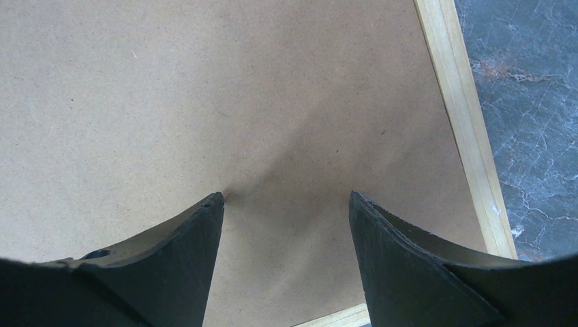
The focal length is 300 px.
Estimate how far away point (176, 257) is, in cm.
8.7
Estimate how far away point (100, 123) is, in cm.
15.2
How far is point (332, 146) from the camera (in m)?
0.158
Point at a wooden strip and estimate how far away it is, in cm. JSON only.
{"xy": [466, 107], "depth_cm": 15.3}
